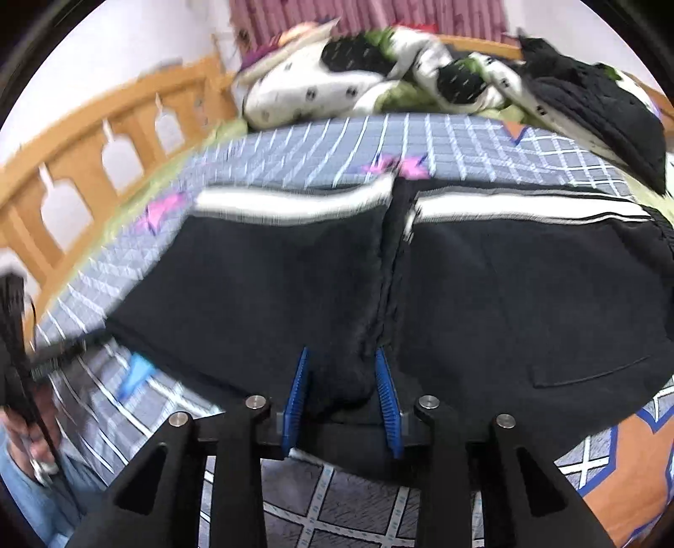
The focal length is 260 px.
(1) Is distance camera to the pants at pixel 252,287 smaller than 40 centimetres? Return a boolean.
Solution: true
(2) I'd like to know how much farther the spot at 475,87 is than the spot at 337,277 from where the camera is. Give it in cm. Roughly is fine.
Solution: about 24 centimetres
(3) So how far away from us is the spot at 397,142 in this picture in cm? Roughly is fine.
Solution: about 39 centimetres
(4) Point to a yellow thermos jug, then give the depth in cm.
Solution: not in view
